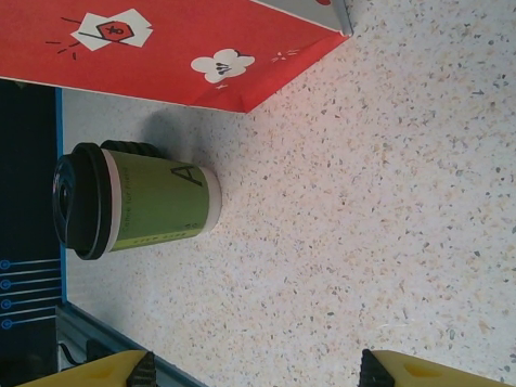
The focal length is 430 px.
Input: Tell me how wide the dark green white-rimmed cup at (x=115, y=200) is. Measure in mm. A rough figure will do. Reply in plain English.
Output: About 75 mm across.
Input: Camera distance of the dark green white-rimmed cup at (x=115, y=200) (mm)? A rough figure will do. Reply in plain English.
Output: Its depth is about 297 mm.
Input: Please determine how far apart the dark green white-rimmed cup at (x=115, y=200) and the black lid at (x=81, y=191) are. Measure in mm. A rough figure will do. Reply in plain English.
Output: It comes to 23 mm.
